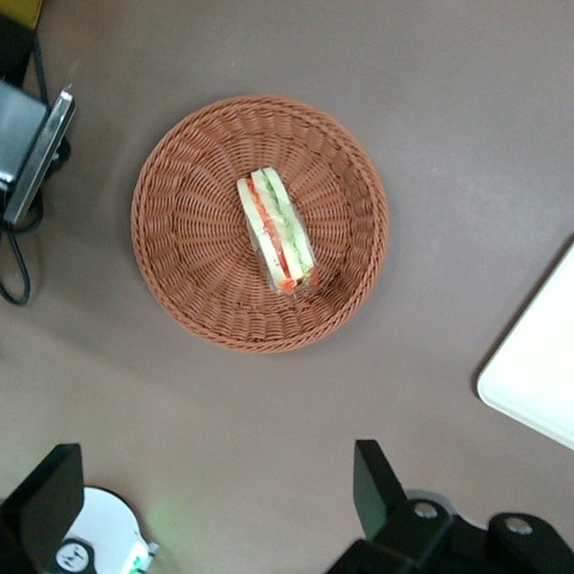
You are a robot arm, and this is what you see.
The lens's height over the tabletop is 23.0 inches.
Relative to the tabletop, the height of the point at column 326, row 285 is 0.7 inches.
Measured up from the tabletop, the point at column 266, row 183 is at 2.0 inches.
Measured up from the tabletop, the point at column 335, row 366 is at 0.0 inches.
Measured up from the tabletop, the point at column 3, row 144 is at 2.7 inches.
